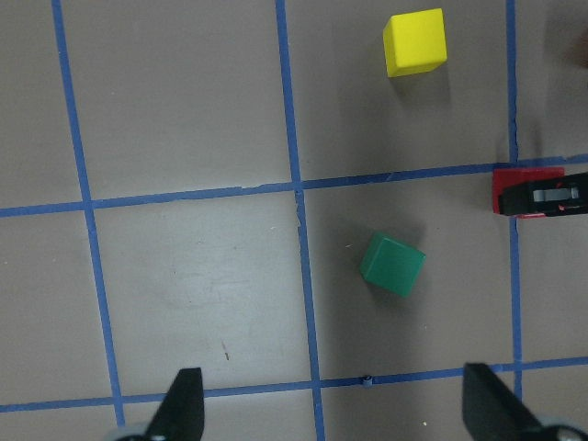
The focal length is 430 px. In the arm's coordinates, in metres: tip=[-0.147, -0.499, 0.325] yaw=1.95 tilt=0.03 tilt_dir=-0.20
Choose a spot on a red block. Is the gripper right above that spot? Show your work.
Red block: pixel (505, 178)
Going straight down, the gripper lands at: (311, 235)
Gap right in the image ≈ 0.212 m
Gap up in the image ≈ 0.063 m
Image right, in the arm's axes = (cos(yaw), sin(yaw)) = (cos(1.95), sin(1.95)) = (-0.370, 0.929)
Image up, in the arm's axes = (-sin(yaw), cos(yaw)) = (-0.929, -0.370)
Move = gap right · image right + gap up · image up = 0.212 · (-0.370, 0.929) + 0.063 · (-0.929, -0.370) = (-0.137, 0.174) m
New position = tip + move = (-0.147, -0.499) + (-0.137, 0.174) = (-0.284, -0.325) m
Distance to move = √((-0.137)² + 0.174²) = 0.221 m
Lined up (within 0.02 m)? 0.221 ≥ 0.02, so no
